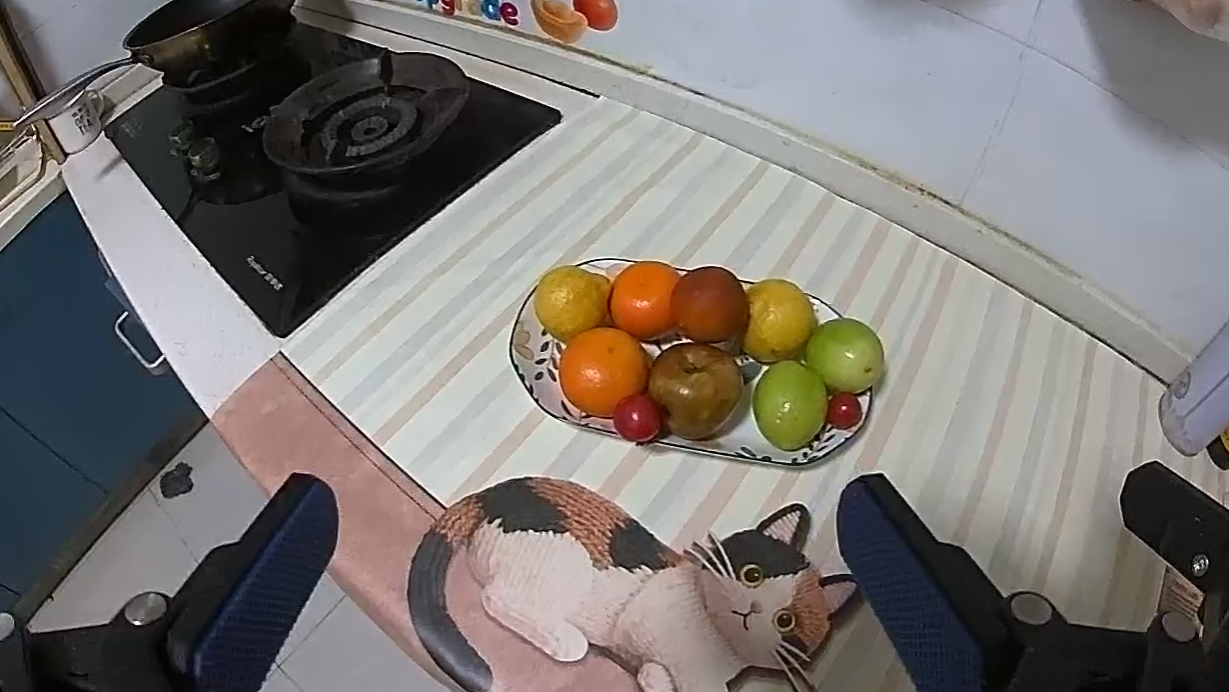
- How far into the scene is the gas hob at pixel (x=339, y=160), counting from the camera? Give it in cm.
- About 62.8 centimeters from the camera.
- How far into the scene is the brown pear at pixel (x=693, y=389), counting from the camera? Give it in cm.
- About 38.6 centimeters from the camera.
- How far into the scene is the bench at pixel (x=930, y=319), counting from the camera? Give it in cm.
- About 49.5 centimeters from the camera.
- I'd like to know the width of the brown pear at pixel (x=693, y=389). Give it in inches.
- 2.3 inches or so.
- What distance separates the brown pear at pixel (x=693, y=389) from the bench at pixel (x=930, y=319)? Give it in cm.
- Best guess: 27.2 centimeters.
